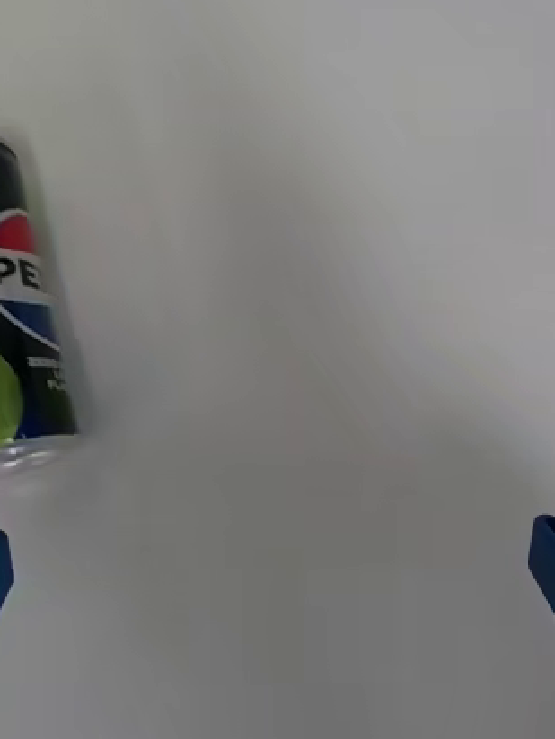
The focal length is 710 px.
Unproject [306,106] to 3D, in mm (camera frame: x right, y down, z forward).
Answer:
(10, -93, 247)

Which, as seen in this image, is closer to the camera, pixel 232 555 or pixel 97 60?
pixel 232 555

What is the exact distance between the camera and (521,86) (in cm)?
23.8

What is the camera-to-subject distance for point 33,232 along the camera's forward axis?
0.232 metres

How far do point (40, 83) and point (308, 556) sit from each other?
0.652ft

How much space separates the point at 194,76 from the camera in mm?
254

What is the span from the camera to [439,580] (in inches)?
8.77

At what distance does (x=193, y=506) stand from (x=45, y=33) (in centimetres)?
18.7

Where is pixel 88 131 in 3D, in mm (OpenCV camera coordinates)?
(-70, -88, 257)

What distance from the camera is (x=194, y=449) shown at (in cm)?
23.8

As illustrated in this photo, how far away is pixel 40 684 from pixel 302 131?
0.681 ft

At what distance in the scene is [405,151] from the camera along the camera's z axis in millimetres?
240

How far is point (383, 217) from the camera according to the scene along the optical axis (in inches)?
9.39

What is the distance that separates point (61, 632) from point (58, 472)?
5.3cm

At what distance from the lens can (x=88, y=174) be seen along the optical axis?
0.254m

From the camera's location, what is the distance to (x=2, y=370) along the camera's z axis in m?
0.202

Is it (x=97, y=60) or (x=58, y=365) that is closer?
(x=58, y=365)

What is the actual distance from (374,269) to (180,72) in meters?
0.103

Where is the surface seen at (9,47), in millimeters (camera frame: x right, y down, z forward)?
(-103, -125, 265)

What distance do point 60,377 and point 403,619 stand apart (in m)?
0.131

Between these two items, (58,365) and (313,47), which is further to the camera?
(313,47)
